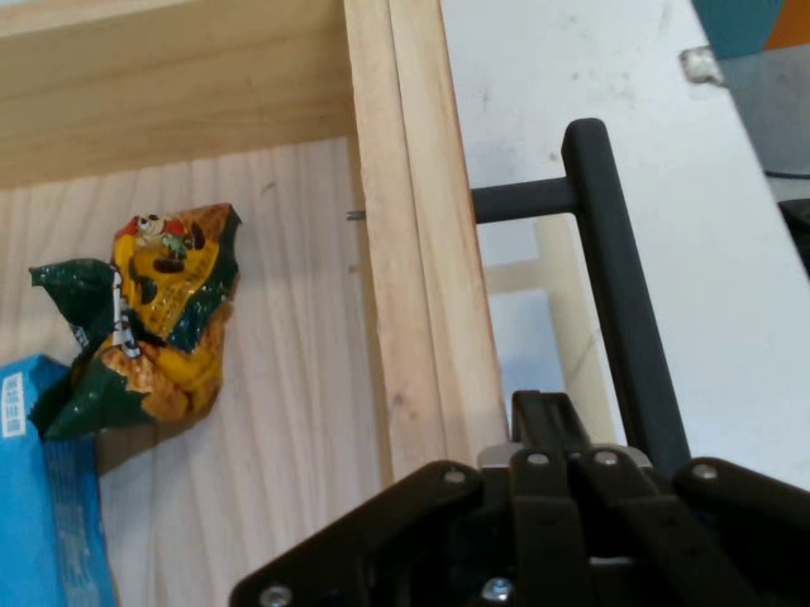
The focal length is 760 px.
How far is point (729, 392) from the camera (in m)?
0.285
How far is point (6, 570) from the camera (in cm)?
24.1
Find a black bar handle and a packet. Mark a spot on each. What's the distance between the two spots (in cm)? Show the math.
Black bar handle: pixel (589, 195), depth ≈ 25.9 cm
Packet: pixel (144, 312), depth ≈ 26.7 cm
Difference across the image ≈ 15.8 cm
Depth difference = 26.7 - 25.9 = 0.8 cm
Straight-line distance = √(difference across the image² + depth difference²) = √(15.8² + 0.8²) = 15.8 cm
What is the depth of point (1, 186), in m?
0.343
